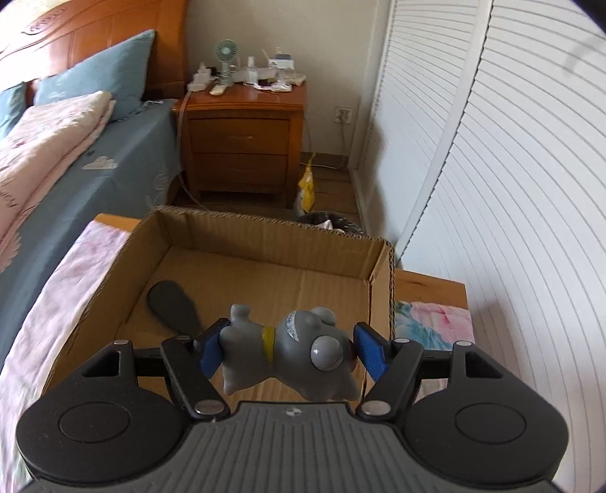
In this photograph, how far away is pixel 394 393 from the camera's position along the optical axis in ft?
0.202

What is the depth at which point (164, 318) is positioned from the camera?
24.4 centimetres

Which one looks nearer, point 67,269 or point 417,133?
point 67,269

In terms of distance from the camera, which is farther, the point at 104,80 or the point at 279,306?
the point at 104,80

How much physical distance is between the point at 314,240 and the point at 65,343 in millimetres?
248

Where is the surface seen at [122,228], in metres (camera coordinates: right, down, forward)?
(-0.249, -0.046, 0.356)

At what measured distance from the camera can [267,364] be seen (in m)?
0.118

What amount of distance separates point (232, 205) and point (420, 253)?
819 mm

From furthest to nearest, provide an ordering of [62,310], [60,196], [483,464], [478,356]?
[60,196] → [62,310] → [478,356] → [483,464]

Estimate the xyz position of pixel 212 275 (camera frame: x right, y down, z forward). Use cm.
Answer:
(-8.8, 1.7, 29.9)

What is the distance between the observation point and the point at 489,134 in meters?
0.360

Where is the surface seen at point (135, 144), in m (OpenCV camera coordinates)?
(-0.475, -0.347, 0.704)

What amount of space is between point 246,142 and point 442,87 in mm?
691

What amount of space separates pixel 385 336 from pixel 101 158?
85.2 cm

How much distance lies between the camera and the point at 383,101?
3.301 ft

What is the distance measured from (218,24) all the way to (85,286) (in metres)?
1.190

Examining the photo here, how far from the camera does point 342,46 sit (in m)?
0.961

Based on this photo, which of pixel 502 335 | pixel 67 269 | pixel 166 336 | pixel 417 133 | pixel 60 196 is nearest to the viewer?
pixel 166 336

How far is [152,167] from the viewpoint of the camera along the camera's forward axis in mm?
808

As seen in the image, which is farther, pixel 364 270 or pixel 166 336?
pixel 364 270

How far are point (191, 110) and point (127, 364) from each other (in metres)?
1.002

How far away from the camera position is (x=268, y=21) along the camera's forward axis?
2.876 ft

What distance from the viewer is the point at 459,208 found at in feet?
1.560
